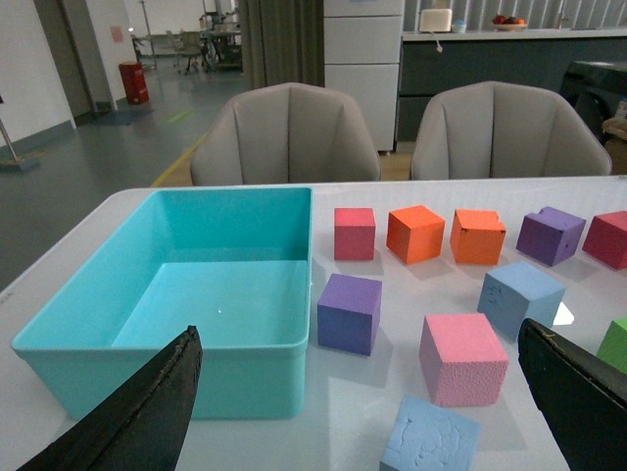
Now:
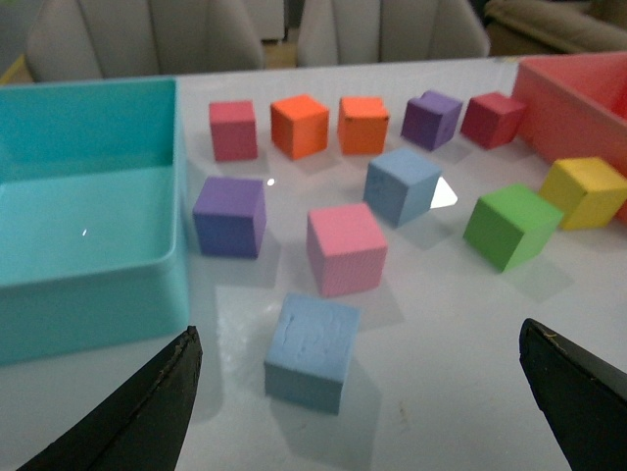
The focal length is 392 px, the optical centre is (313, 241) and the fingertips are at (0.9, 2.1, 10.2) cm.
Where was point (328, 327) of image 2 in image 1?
[447, 437]
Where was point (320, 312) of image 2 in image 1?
[438, 420]
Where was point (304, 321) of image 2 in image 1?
[422, 426]
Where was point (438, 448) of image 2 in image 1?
out of view
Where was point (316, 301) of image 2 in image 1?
[434, 408]
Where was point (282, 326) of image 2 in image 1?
[399, 427]
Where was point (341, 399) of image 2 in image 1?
out of view
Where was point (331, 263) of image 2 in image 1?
[448, 371]
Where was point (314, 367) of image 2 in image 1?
out of view
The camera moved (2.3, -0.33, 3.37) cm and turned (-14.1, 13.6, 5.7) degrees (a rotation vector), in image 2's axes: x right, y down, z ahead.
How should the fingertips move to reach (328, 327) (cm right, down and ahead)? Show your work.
Match in image 1: (447, 437)
Lens distortion: small, but the shift is too small to rely on once the turn is undone
Depth by eye ≈ 28.2 cm
Right of the camera = (x − centre x) × depth ÷ focal length = (328 − 313) × 28.2 ÷ 392 = 1.1 cm
Down from the camera = (y − centre y) × depth ÷ focal length = (327 − 241) × 28.2 ÷ 392 = 6.2 cm
From the fingertips = (right, down, depth) − fingertips = (1.1, 6.2, 28.2) − (0.9, 2.1, 10.2) = (0.2, 4.1, 18.0) cm
Is that point where the fingertips would close? no
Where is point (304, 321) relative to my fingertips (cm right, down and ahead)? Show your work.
Match in image 1: (422, 426)
Lens distortion: small
With the camera's turn undone = (422, 426) rotated by (14.1, -13.6, -5.7) degrees = (333, 308)
Parallax in x = 333 − 304 = 29 px
Pixels from centre = 333 − 313 = 20 px
Depth = (focal length × move right − pixels from centre × move ahead) ÷ parallax = (392 × 2.3 − 20 × 3.37) ÷ 29 = (901.6 − 67.4) ÷ 29 = 834.2 ÷ 29 = 28.8 cm
Right of the camera = (x − centre x) × depth ÷ focal length = (304 − 313) × 28.8 ÷ 392 = -0.7 cm
Down from the camera = (y − centre y) × depth ÷ focal length = (321 − 241) × 28.8 ÷ 392 = 5.9 cm
From the fingertips = (right, down, depth) − fingertips = (-0.7, 5.9, 28.8) − (0.9, 2.1, 10.2) = (-1.6, 3.8, 18.6) cm
Is that point where the fingertips would close? no
